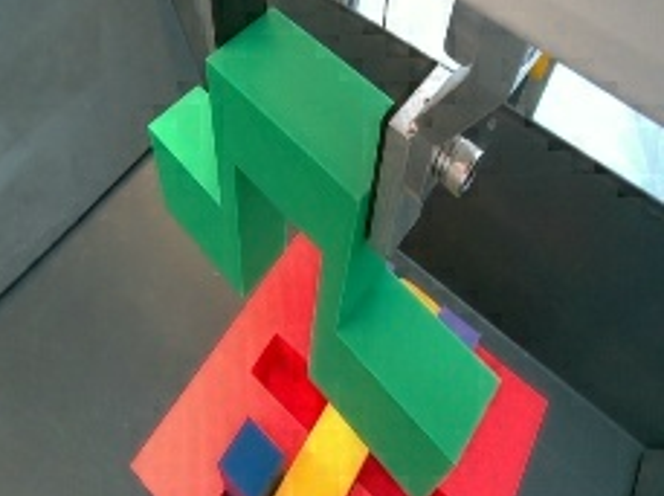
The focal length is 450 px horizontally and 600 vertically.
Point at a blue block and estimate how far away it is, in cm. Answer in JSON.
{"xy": [253, 465], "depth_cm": 27.9}
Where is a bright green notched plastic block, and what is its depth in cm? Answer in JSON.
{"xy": [285, 131], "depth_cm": 13.3}
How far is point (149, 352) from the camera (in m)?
0.427
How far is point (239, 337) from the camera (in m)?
0.377
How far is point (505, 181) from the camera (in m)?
0.376
